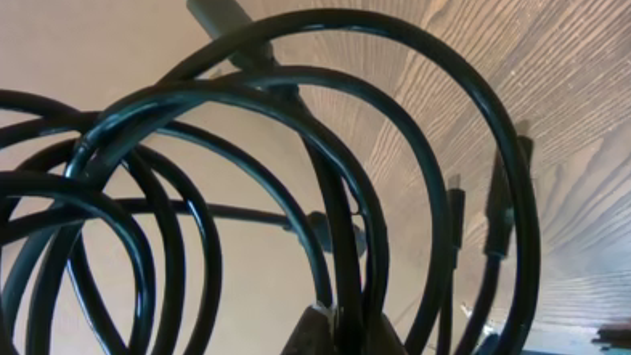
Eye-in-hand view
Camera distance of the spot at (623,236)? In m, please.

0.435 metres.

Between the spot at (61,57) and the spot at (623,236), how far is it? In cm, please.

I'd say 70.2 centimetres.

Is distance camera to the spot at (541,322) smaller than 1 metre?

Yes

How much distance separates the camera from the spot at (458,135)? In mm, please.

522 millimetres.

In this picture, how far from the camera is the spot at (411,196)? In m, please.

That's 0.772 metres.

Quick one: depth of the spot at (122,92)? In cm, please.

Maybe 88.6 centimetres.

